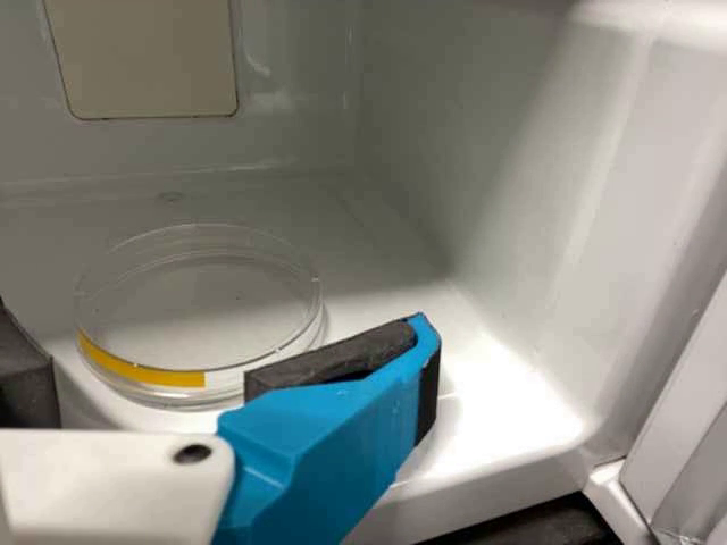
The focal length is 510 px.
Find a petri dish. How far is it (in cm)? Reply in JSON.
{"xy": [185, 307], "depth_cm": 22.4}
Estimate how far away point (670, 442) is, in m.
0.154
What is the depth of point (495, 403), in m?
0.186
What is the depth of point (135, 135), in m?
0.303
